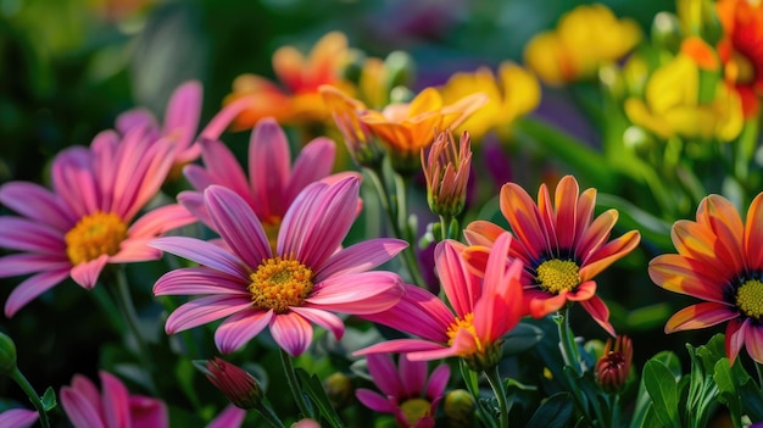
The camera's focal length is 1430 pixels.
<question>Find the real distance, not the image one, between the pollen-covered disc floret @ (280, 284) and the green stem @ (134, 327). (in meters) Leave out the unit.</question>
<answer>0.090</answer>
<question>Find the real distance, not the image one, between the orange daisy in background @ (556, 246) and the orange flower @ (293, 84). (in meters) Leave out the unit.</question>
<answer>0.274</answer>
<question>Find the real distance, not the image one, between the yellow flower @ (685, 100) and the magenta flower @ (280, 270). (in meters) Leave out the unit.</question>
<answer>0.195</answer>
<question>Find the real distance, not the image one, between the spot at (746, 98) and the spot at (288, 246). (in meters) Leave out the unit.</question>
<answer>0.185</answer>
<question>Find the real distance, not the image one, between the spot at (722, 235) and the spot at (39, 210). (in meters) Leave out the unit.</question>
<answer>0.227</answer>
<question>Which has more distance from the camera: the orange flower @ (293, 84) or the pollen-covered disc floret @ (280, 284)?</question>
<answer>orange flower</answer>
